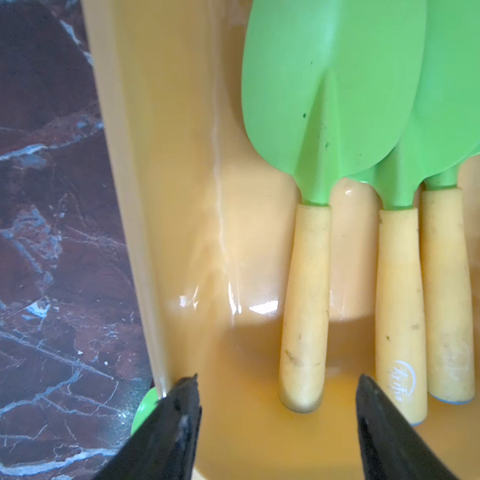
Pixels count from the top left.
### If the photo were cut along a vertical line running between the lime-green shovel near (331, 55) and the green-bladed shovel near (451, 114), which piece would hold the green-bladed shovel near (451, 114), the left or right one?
right

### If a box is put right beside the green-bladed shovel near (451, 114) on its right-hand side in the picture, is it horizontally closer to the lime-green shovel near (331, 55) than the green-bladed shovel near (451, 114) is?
no

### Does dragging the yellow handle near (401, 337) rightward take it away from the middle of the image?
yes

